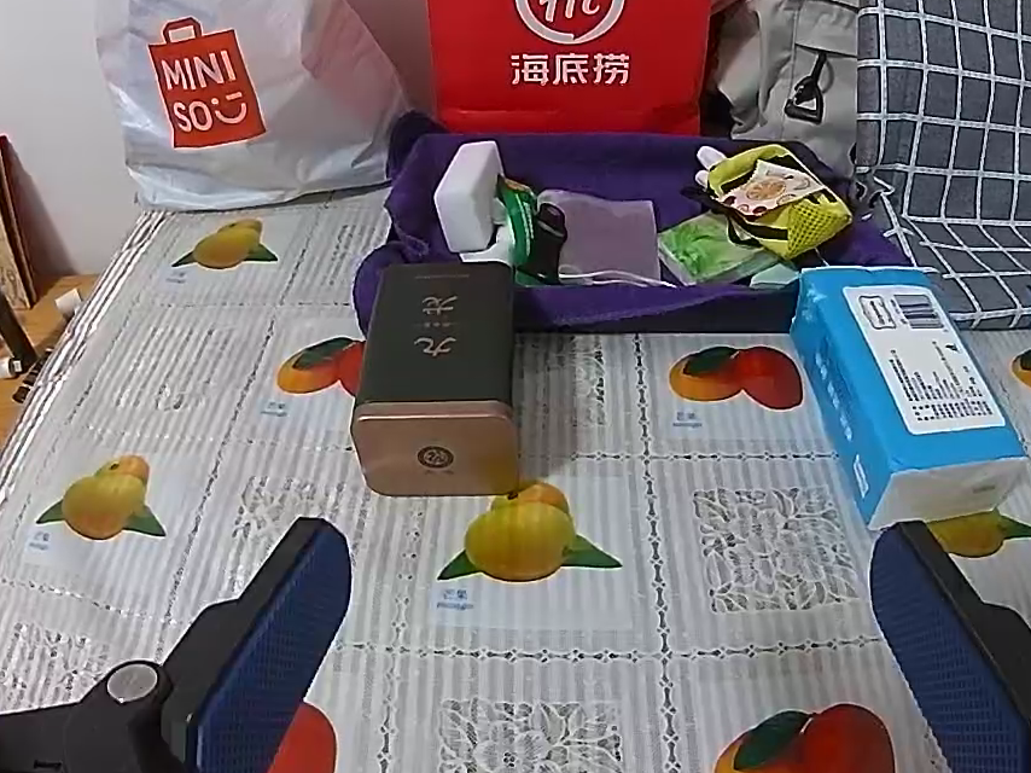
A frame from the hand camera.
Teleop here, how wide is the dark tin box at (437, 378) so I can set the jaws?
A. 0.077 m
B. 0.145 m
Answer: A.
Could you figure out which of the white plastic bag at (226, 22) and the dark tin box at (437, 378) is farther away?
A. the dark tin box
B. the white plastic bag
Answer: B.
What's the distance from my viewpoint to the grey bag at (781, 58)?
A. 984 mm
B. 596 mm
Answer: B.
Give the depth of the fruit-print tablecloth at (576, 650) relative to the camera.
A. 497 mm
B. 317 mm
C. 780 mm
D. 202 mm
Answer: B.
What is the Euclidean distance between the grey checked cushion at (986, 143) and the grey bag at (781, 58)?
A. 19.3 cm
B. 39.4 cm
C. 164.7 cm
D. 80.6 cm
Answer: A.
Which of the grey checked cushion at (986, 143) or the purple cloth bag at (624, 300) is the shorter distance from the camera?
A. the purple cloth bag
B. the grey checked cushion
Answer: A.
